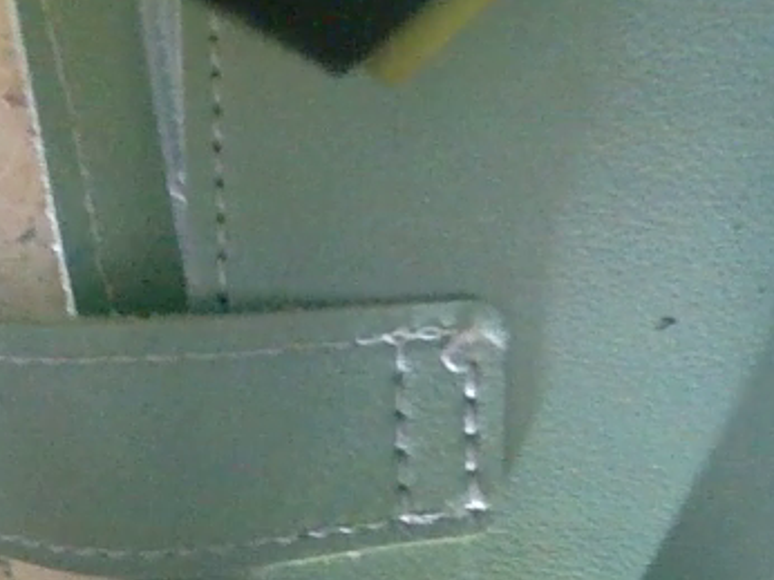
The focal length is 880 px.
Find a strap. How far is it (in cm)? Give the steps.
Location: (72, 435)
Edges: (64, 323), (70, 567)
Size in the image = √((70 - 64)² + (567 - 323)²) = 244 px
Physical size ≈ 2.2 cm
Depth = focal length × physical size / size in the image = 880 × 2.2 / 244 = 7.9 cm
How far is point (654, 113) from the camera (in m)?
0.076
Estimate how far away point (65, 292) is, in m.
0.084
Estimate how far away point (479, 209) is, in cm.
7.5
